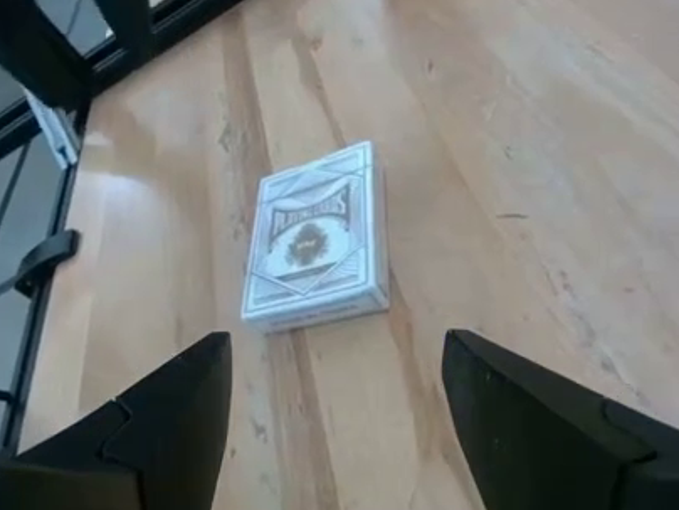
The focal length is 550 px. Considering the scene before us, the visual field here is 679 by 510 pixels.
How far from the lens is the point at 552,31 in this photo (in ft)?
0.977

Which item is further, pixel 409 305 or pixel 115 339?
pixel 115 339

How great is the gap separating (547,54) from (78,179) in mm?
373

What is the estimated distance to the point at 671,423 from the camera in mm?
172

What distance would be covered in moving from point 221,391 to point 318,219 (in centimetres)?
17.8

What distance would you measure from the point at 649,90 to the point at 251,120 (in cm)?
23.8

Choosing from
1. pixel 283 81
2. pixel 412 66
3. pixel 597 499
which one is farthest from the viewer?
pixel 283 81

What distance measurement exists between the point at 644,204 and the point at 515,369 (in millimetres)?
162

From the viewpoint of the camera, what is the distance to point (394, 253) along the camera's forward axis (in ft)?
0.837

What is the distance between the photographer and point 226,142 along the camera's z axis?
14.93 inches

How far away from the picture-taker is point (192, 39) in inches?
20.55

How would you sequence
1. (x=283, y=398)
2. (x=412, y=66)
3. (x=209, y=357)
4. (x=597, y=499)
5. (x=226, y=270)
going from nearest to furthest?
(x=597, y=499) → (x=209, y=357) → (x=283, y=398) → (x=226, y=270) → (x=412, y=66)

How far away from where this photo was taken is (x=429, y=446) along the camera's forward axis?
0.645 ft

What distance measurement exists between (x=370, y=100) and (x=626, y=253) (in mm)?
177

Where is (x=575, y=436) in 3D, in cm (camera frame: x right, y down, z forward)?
(2.8, 2.2, 6.7)

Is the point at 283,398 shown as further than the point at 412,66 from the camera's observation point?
No

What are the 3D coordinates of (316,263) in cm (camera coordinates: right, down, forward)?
(-1.1, 0.4, 24.7)

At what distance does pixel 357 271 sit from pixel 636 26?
0.596 ft

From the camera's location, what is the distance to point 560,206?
0.764 feet

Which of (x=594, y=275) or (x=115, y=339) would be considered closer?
(x=594, y=275)

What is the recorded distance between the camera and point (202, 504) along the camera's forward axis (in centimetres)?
8.1

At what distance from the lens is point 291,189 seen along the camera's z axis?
0.285m

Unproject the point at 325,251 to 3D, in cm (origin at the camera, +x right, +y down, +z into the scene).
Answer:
(-0.7, -0.1, 24.9)
